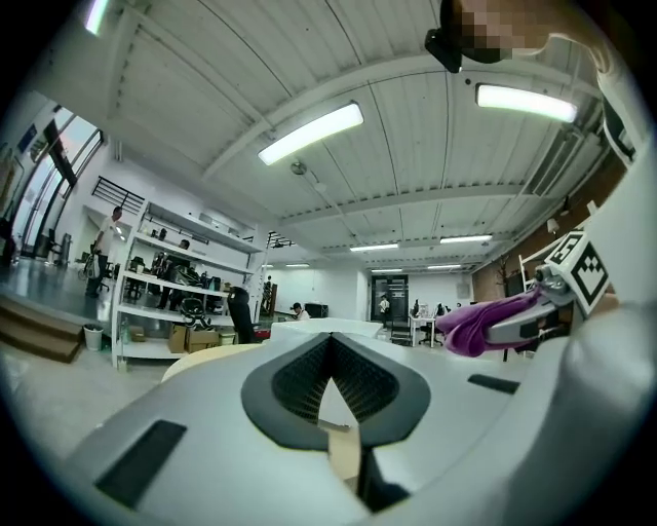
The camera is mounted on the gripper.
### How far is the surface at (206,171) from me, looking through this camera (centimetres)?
The camera is separated from the surface at (206,171) by 183.6 centimetres.

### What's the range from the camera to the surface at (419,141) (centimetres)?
The distance from the camera to the surface at (419,141) is 145.8 centimetres.

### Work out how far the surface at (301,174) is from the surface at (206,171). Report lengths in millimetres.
distance from the surface at (301,174) to the surface at (206,171) is roughly 1575 millimetres

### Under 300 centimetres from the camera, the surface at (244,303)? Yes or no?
yes

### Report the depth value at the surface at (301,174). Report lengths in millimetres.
Looking through the camera, the surface at (301,174) is about 1748 millimetres away.

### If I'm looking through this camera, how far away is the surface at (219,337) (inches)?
The surface at (219,337) has a depth from the camera of 70.6 inches.

